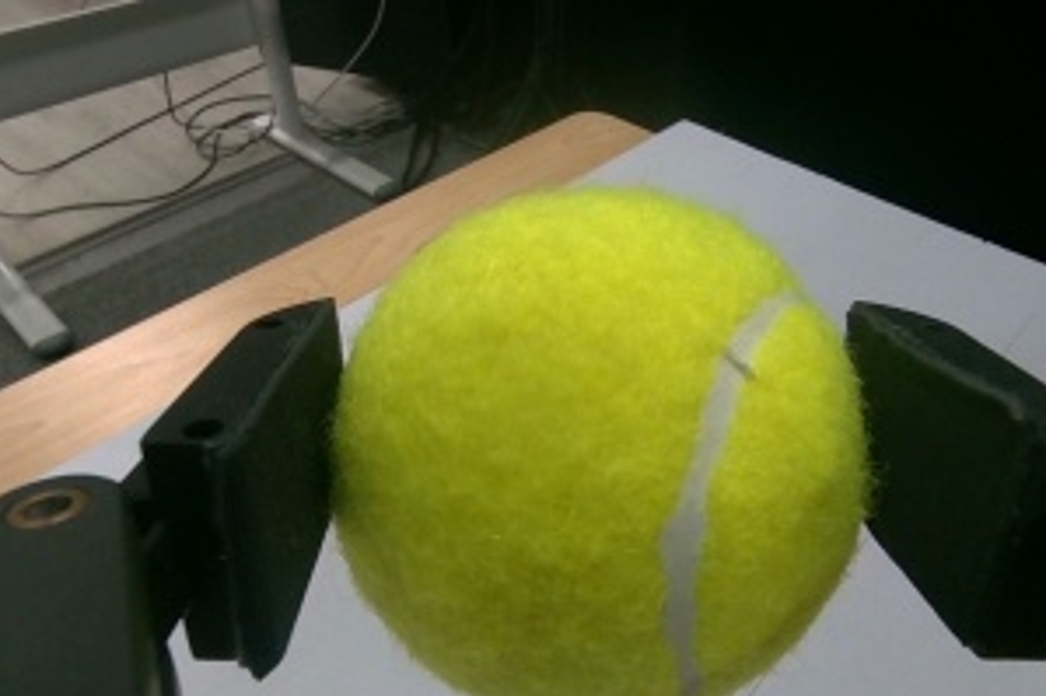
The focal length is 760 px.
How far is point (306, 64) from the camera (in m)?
1.924
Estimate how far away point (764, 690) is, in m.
0.288
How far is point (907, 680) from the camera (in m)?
0.294
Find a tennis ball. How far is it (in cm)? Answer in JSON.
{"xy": [596, 459], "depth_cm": 8.1}
